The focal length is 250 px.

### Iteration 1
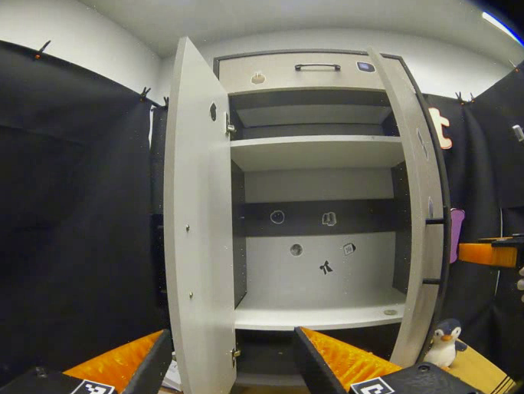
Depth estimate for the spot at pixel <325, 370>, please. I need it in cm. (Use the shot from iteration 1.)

8.5

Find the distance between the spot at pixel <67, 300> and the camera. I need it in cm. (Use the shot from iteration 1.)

55.1


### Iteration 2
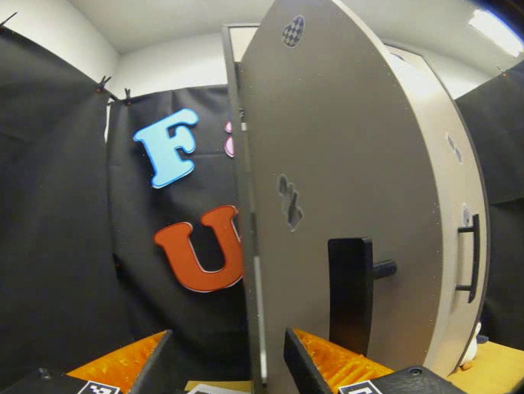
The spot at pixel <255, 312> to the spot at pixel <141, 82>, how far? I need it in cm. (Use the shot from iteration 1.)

174.9


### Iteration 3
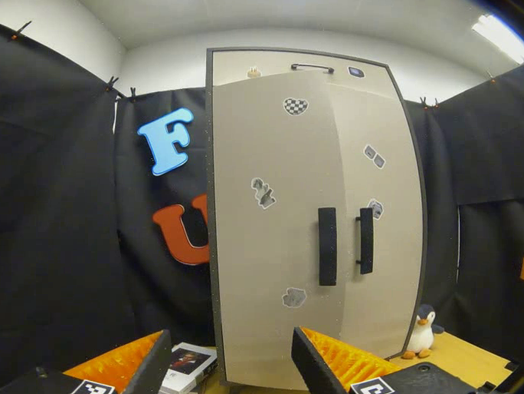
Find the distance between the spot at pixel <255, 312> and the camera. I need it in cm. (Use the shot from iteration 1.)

50.7

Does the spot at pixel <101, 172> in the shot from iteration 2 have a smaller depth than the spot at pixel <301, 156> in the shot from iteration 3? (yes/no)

No

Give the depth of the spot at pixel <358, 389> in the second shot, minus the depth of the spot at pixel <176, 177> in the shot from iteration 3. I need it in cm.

-94.9

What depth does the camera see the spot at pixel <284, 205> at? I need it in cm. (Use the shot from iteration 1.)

69.1

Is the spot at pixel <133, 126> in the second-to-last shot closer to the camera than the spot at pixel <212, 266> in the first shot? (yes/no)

No

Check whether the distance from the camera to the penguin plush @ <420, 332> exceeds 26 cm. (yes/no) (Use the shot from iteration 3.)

Yes

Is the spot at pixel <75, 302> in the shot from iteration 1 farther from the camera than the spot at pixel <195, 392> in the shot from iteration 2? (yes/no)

Yes

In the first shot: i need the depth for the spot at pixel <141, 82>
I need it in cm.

140.6

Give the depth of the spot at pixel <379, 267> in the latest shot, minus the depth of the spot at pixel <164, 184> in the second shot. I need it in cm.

-40.0

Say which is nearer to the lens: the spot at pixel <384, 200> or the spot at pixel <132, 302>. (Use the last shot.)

spot at pixel <384, 200>

